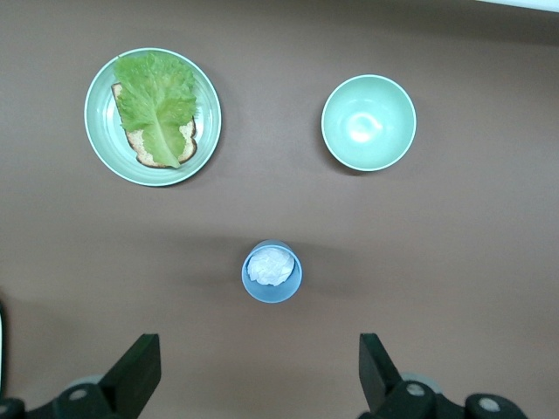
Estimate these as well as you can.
How far would my fingertips travel in a straight line to get to the pale green bowl at pixel (369, 121)?
approx. 43.1 centimeters

How far should I advance the hand so its fingertips are level with the bright cup at pixel (271, 294)?
approx. 30.7 centimeters

